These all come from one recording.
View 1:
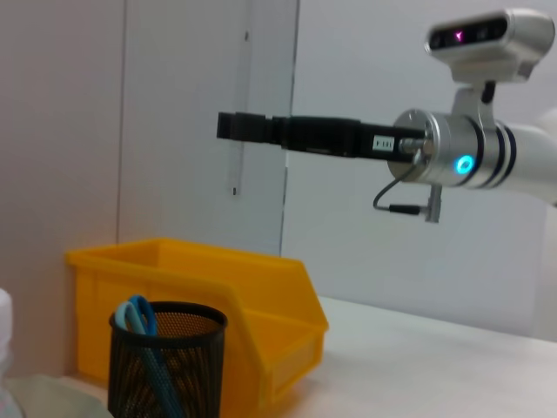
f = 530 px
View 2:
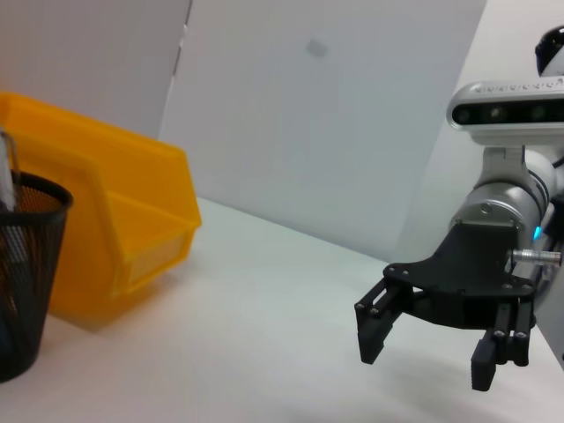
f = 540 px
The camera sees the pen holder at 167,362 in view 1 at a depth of 34.5 cm.
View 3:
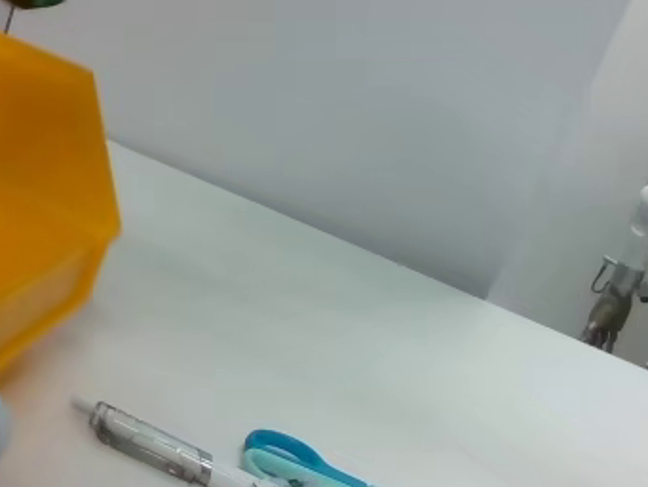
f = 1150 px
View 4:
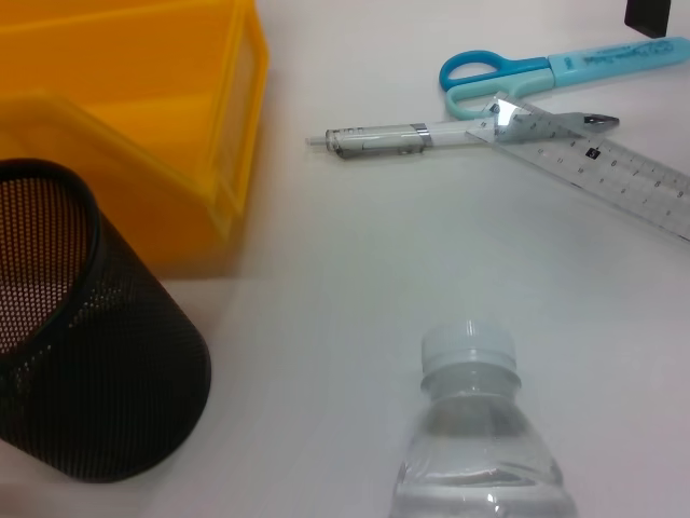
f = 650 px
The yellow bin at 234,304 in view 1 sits 41.7 cm from the camera.
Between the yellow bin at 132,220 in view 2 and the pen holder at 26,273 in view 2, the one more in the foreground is the pen holder.
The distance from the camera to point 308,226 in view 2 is 81.7 cm.
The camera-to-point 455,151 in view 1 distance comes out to 42.1 cm.
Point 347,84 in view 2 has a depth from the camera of 76.8 cm.
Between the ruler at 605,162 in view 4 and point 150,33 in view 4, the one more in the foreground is the ruler at 605,162 in view 4.
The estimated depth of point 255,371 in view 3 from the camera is 56.8 cm.
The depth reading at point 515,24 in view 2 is 178.8 cm.
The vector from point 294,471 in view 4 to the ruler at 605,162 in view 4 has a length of 19.0 cm.
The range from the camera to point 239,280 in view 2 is 55.2 cm.
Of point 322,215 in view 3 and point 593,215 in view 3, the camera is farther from point 593,215 in view 3.
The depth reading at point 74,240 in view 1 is 50.5 cm.
